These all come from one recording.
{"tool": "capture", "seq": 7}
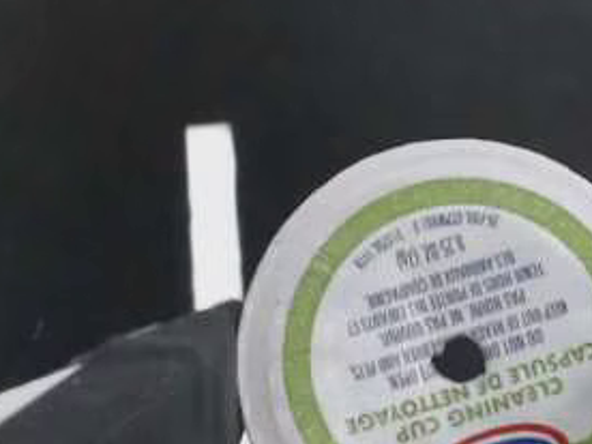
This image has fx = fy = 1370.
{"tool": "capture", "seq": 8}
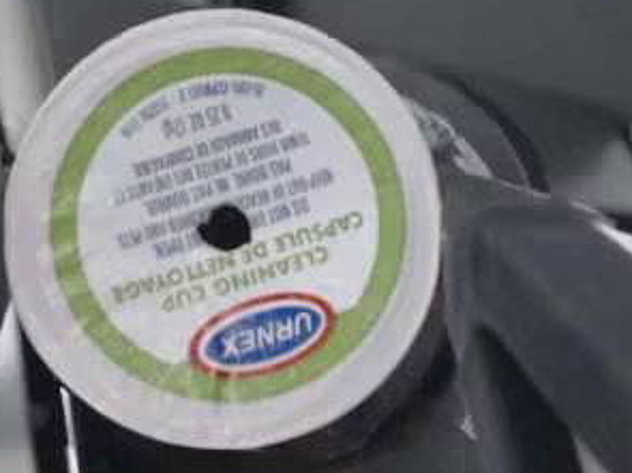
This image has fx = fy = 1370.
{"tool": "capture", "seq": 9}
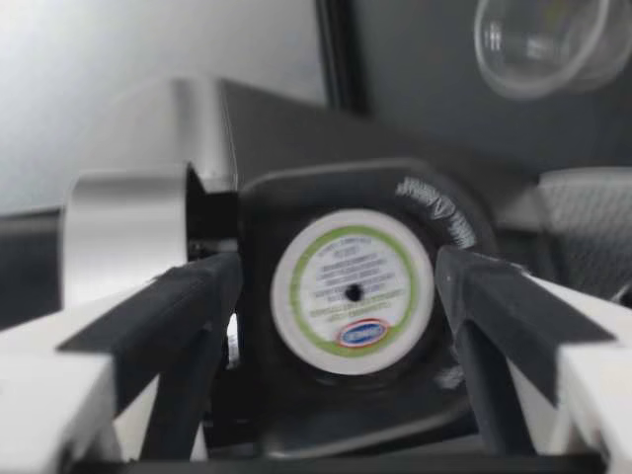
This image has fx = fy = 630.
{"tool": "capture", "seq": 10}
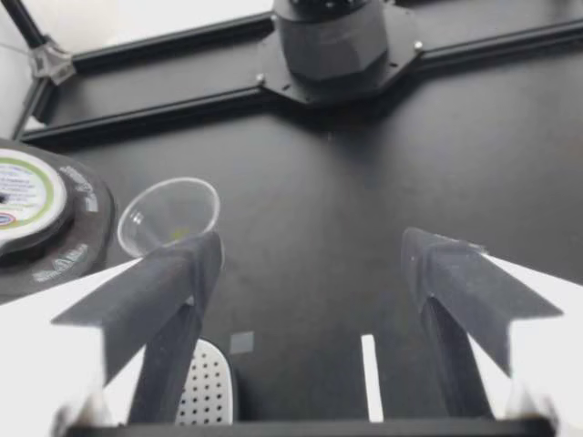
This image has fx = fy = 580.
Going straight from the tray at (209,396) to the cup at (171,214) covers nineteen centimetres.
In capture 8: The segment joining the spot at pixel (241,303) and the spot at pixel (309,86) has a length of two centimetres.
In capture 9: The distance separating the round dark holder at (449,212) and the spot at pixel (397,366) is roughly five centimetres.
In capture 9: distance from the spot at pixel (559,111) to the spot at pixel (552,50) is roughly four centimetres
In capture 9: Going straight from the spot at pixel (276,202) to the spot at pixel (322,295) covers four centimetres.
